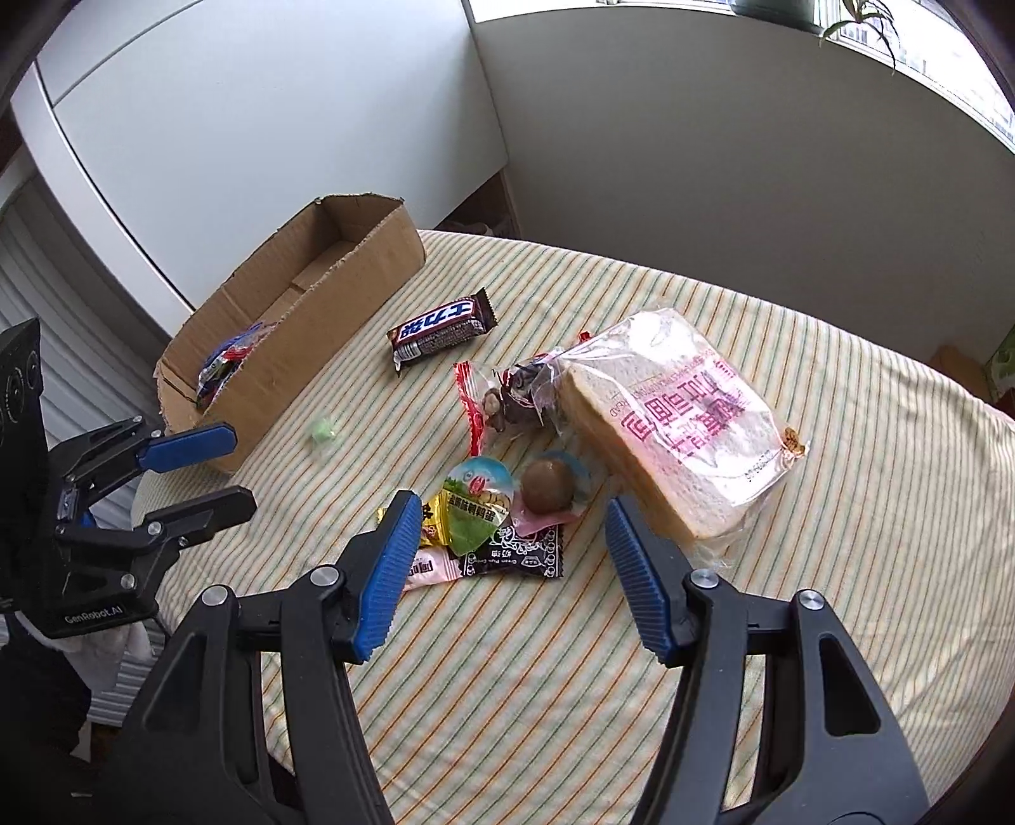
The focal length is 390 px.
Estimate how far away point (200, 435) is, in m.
0.152
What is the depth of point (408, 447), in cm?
22.8
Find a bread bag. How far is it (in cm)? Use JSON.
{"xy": [686, 413], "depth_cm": 15.3}
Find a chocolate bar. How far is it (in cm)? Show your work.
Pixel: (441, 330)
Edge pixels: (392, 351), (491, 307)
Apparent size = √((491 - 392)² + (351 - 307)²) = 108 px
True size ≈ 7.1 cm
Depth = focal length × true size / apparent size = 390 × 7.1 / 108 = 25.6 cm
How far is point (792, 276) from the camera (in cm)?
54.2
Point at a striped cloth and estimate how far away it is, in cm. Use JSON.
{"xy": [571, 699], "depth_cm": 13.4}
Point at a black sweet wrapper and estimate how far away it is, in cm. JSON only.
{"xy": [514, 553], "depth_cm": 17.4}
